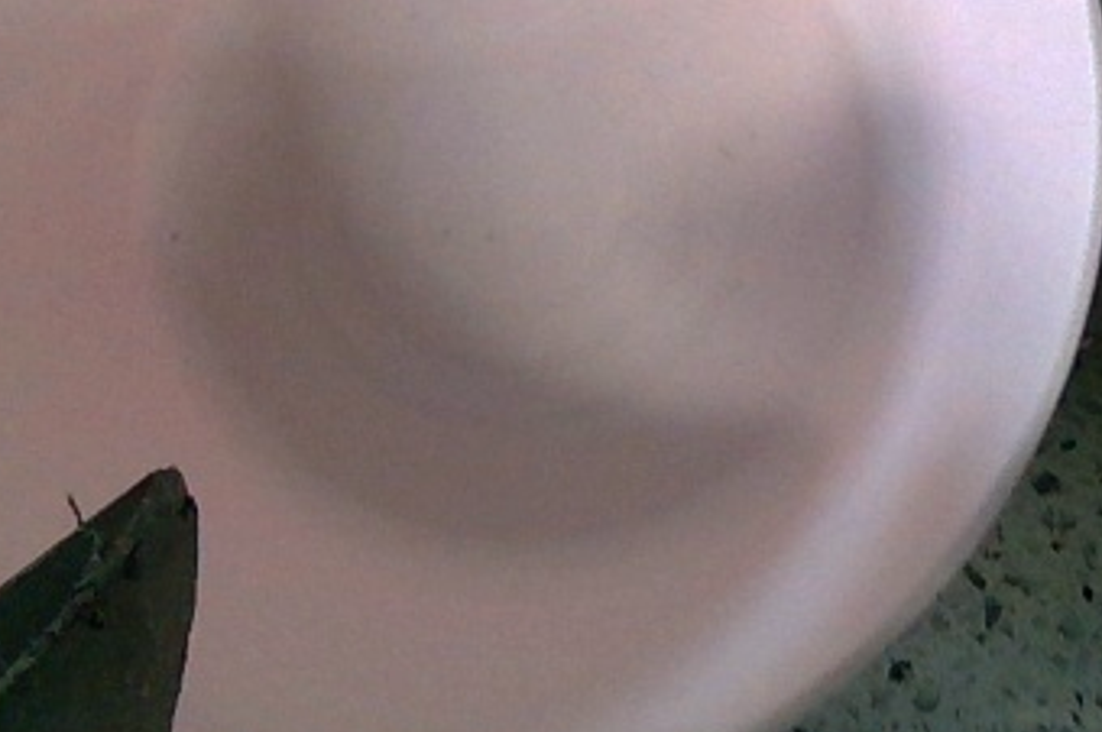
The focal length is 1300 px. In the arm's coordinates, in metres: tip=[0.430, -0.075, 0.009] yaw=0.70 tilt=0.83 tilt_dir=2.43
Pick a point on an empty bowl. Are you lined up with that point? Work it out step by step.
Empty bowl: at (445, 157)
Going straight down, the gripper lands at: (749, 532)
Error right in the image ≈ -0.036 m
Error up in the image ≈ 0.043 m
Image right, in the arm's axes = (cos(yaw), sin(yaw)) = (cos(0.70), sin(0.70)) = (0.765, 0.644)
Image up, in the arm's axes = (-sin(yaw), cos(yaw)) = (-0.644, 0.765)
Move = error right × image right + error up × image up = -0.036 × (0.765, 0.644) + 0.043 × (-0.644, 0.765) = (-0.055, 0.010) m
New position = tip + move = (0.430, -0.075) + (-0.055, 0.010) = (0.375, -0.065) m
Distance to move = √((-0.055)² + 0.010²) = 0.056 m
Lined up (within 0.02 m)? 0.056 ≥ 0.02, so no
